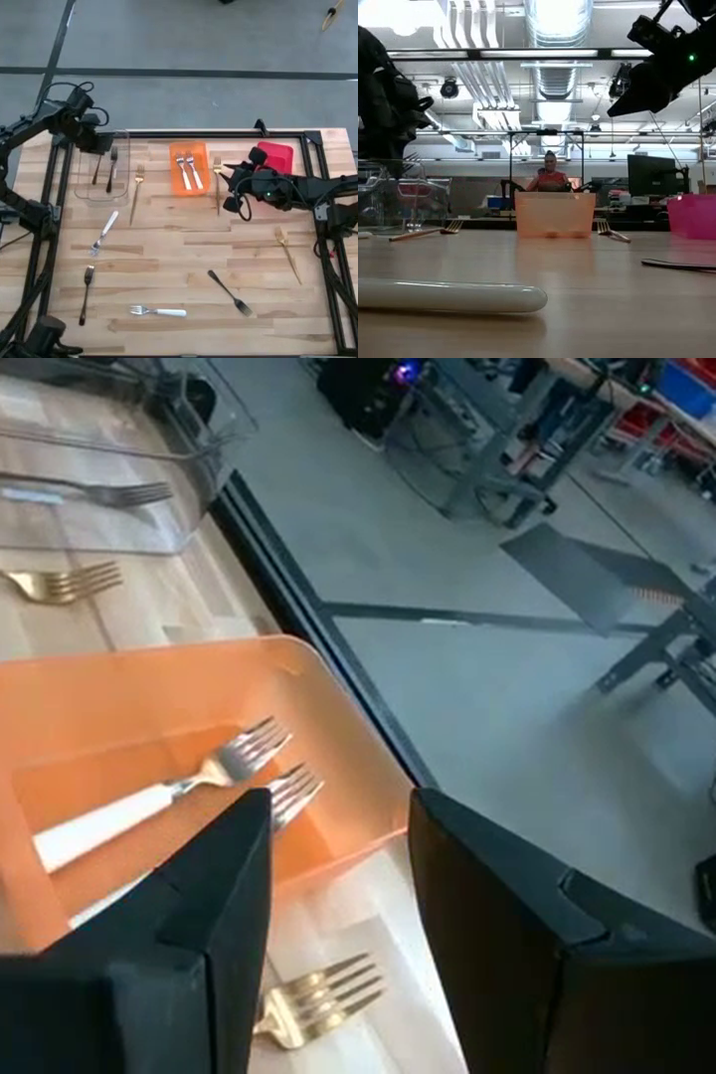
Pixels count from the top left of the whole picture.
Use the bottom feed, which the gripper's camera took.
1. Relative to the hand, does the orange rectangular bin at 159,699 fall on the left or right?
Left, I think.
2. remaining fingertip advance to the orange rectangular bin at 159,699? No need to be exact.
About 225 millimetres, forward only.
